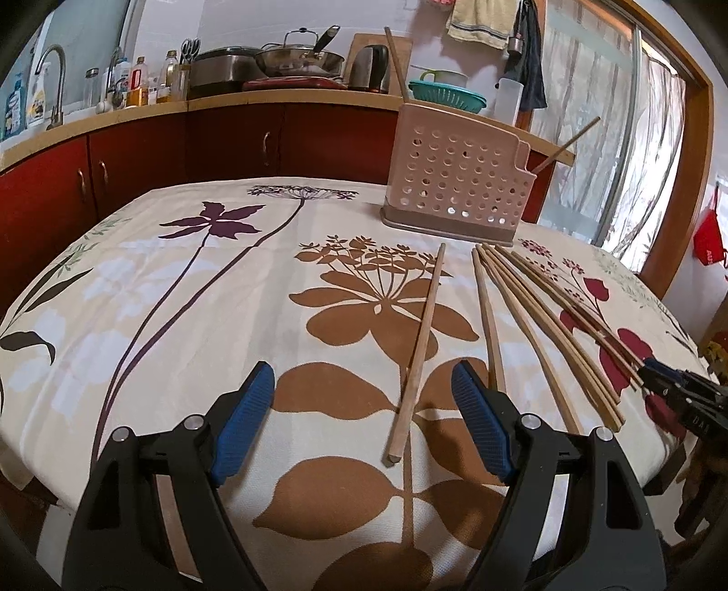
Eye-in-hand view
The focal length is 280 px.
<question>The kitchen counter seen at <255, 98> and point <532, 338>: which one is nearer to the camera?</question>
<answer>point <532, 338></answer>
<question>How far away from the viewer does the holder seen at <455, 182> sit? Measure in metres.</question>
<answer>around 0.284 metres</answer>
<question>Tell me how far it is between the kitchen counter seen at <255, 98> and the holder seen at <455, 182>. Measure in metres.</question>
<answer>around 0.632 metres</answer>
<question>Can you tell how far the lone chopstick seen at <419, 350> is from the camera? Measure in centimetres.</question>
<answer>around 16.0 centimetres</answer>
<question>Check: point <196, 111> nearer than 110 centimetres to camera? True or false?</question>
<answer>true</answer>
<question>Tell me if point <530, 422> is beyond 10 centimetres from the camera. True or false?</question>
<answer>false</answer>
